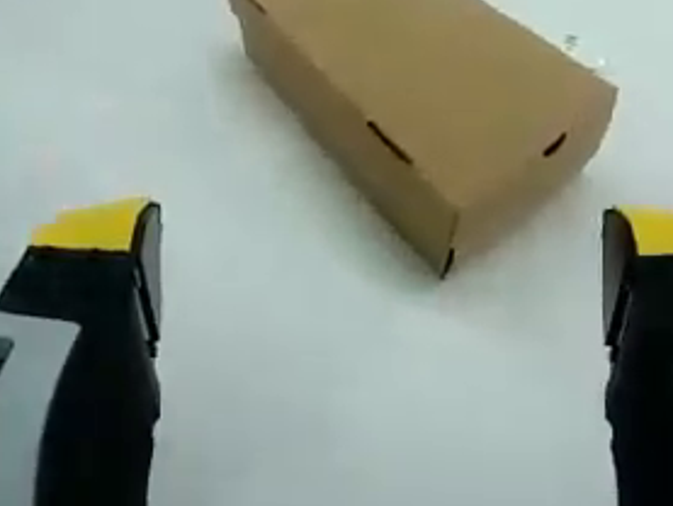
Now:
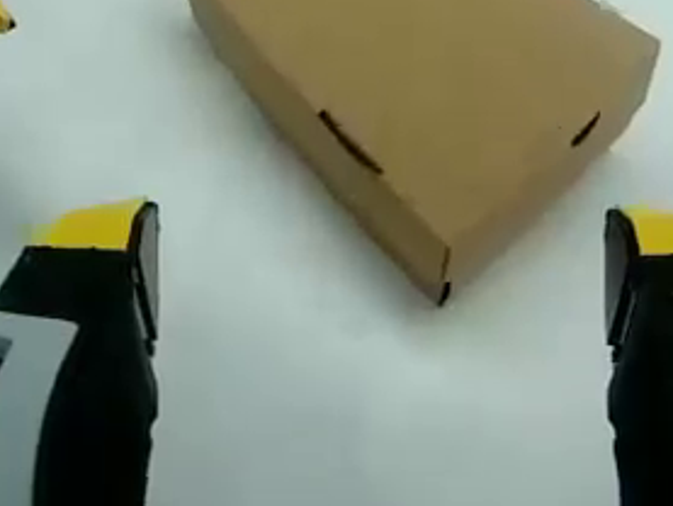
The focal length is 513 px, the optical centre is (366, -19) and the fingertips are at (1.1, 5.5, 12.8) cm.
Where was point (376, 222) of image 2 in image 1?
[396, 211]
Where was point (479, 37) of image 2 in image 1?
[482, 76]
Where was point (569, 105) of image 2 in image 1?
[545, 126]
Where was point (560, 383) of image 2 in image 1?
[550, 364]
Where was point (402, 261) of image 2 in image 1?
[414, 242]
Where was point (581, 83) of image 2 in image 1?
[552, 110]
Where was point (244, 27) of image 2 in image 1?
[308, 59]
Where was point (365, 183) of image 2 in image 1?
[395, 174]
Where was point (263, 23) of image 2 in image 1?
[323, 56]
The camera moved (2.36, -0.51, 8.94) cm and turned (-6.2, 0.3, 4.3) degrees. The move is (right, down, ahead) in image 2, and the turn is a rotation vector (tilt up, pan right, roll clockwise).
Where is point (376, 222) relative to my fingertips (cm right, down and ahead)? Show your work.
In image 1: (396, 211)
Lens distortion: large, but it mostly cancels out here
Corrected for the turn = (396, 211) rotated by (6.2, -0.3, -4.3) degrees = (407, 145)
Disparity in y = 145 - 222 = -77 px
Pixels from centre = 145 - (-19) = 164 px
Depth = (focal length * move down - pixels from centre * move ahead) / disparity = (513 * (-0.51) - 164 * 8.94) / (-77) = (-261.63 - 1466.16) / (-77) = -1727.79 / (-77) = 22.4 cm
Right of the camera ~ 0.5 cm
Down from the camera ~ 11.4 cm
Offset = (right, down, depth) - fingertips = (0.5, 11.4, 22.4) - (1.1, 5.5, 12.8) = (-0.6, 5.9, 9.6) cm
If I closed now, would that point be between the fingertips? no
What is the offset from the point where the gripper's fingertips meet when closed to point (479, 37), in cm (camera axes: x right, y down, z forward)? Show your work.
In image 1: (482, 76)
Lens distortion: too large to triangulate
Depth ~ 23.7 cm
Right of the camera ~ 5.4 cm
Down from the camera ~ 2.7 cm
Offset = (right, down, depth) - fingertips = (5.4, 2.7, 23.7) - (1.1, 5.5, 12.8) = (4.3, -2.8, 10.9) cm
If I closed now, would that point be between the fingertips? no
